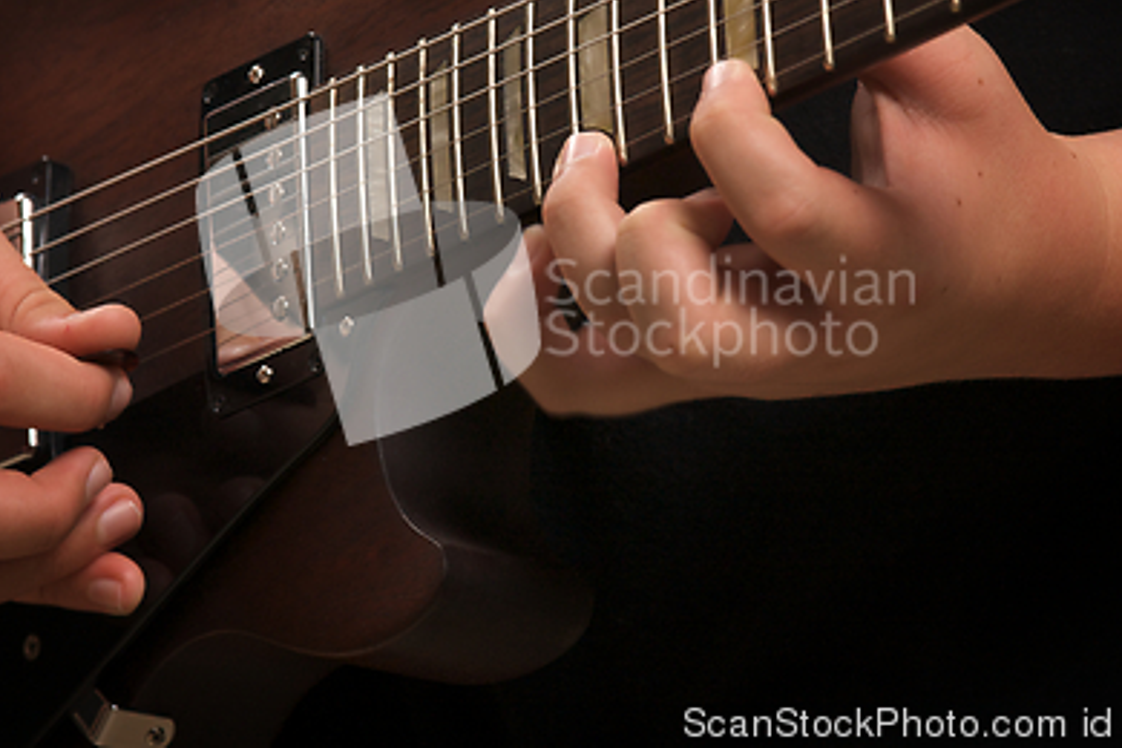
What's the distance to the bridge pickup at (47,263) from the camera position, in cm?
38.6 cm
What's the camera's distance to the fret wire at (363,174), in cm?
31.8 cm
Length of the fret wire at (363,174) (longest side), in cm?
5.2 cm
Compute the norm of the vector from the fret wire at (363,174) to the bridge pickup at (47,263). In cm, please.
12.5 cm
